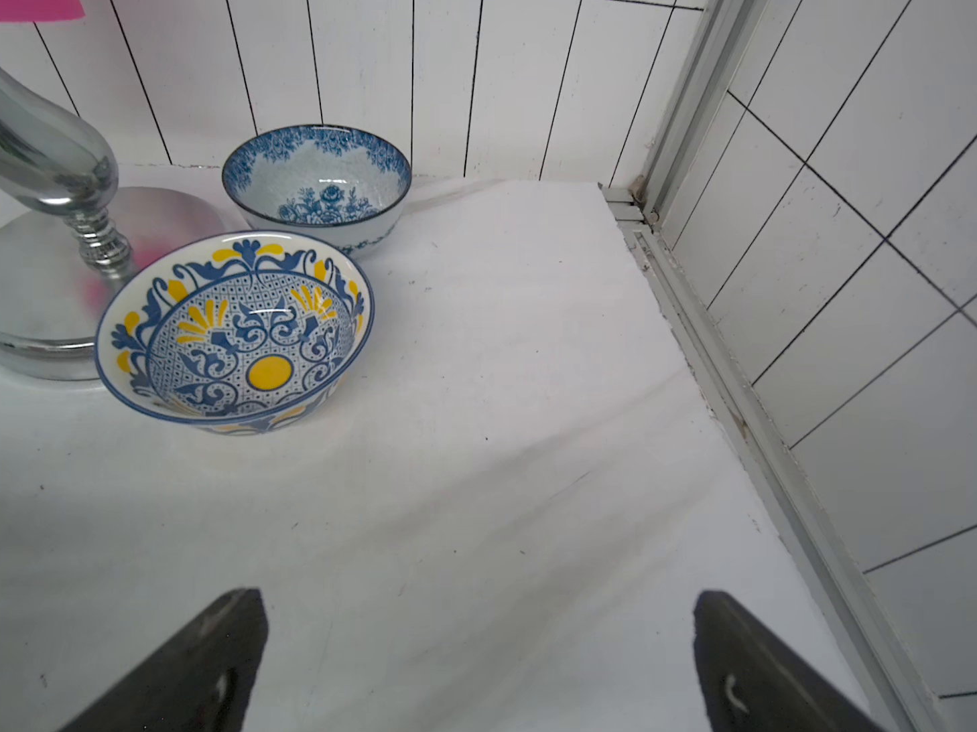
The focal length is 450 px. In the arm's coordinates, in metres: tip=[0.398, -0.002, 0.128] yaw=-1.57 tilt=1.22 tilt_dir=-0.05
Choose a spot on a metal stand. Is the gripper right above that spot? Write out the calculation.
Metal stand: pixel (11, 290)
Spot straight below the gripper: (450, 708)
Offset right in the picture ≈ -0.256 m
Offset up in the picture ≈ 0.168 m
Picture right, in the arm's axes = (cos(yaw), sin(yaw)) = (cos(-1.57), sin(-1.57)) = (0.001, -1.000)
Picture up, in the arm's axes = (-sin(yaw), cos(yaw)) = (1.000, 0.001)
Move = offset right × picture right + offset up × picture up = -0.256 × (0.001, -1.000) + 0.168 × (1.000, 0.001) = (0.168, 0.256) m
New position = tip + move = (0.398, -0.002) + (0.168, 0.256) = (0.566, 0.254) m
Length of the move = √(0.168² + 0.256²) = 0.306 m
Lined up (within 0.02 m)? 0.306 ≥ 0.02, so no
